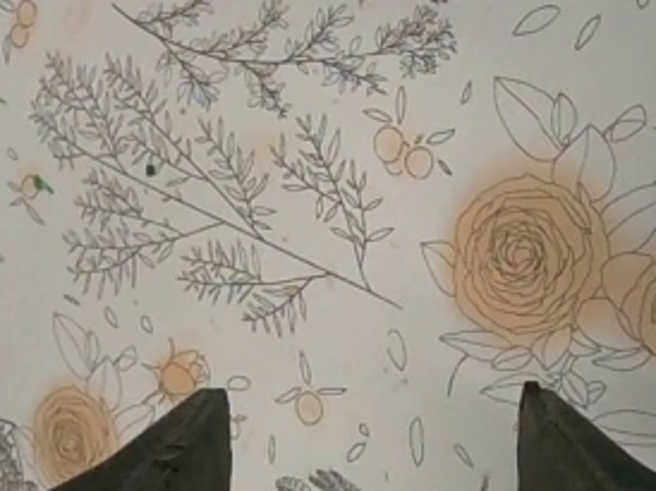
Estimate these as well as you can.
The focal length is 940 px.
Has the spot at pixel (77, 207) got more than 20 inches of space between it and the camera? Yes or no?

no

Check whether the spot at pixel (561, 346) lies at a greater depth than the spot at pixel (298, 135). Yes or no?

no

What's the distance from my viewpoint to the spot at pixel (575, 221)? [inches]

8.8 inches

Please tell me the depth of the spot at pixel (503, 22) as seen from the camera. [inches]

9.2 inches

